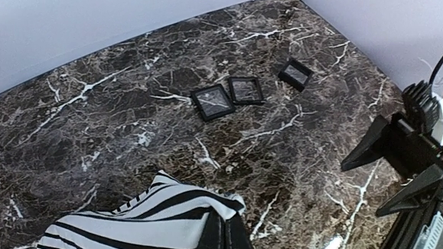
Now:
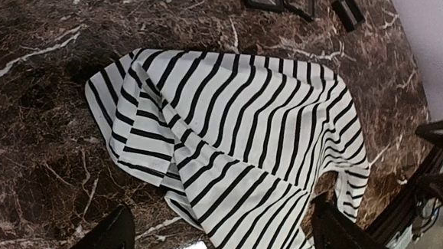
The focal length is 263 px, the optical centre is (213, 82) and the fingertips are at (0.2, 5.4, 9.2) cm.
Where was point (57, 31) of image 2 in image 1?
[81, 194]
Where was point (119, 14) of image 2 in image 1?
[117, 168]
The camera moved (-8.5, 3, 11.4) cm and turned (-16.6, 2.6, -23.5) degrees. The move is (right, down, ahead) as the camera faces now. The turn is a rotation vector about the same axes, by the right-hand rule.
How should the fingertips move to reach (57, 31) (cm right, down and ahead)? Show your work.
Same point in image 1: (81, 194)
Lens distortion: too large to triangulate
Estimated depth ≈ 25.8 cm
Right of the camera ≈ -17.7 cm
Down from the camera ≈ -5.8 cm
From the fingertips = (right, down, depth) - fingertips = (-17.7, -5.8, 25.8) - (0.2, 5.4, 9.2) = (-17.9, -11.2, 16.6) cm
Between the fingers? no
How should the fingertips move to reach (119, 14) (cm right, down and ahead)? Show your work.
Same point in image 1: (117, 168)
Lens distortion: too large to triangulate
Estimated depth ≈ 29.5 cm
Right of the camera ≈ -11.3 cm
Down from the camera ≈ -8.2 cm
From the fingertips = (right, down, depth) - fingertips = (-11.3, -8.2, 29.5) - (0.2, 5.4, 9.2) = (-11.5, -13.6, 20.3) cm
Between the fingers? no
